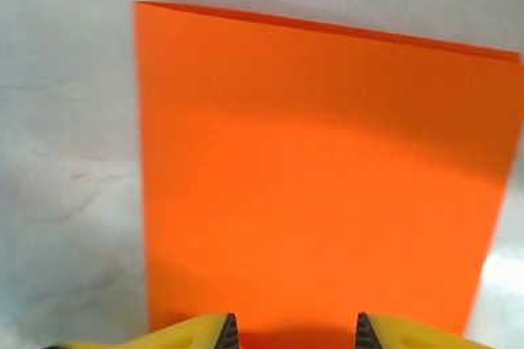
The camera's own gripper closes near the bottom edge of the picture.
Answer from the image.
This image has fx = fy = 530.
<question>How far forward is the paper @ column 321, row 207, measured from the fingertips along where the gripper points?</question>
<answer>50 mm</answer>
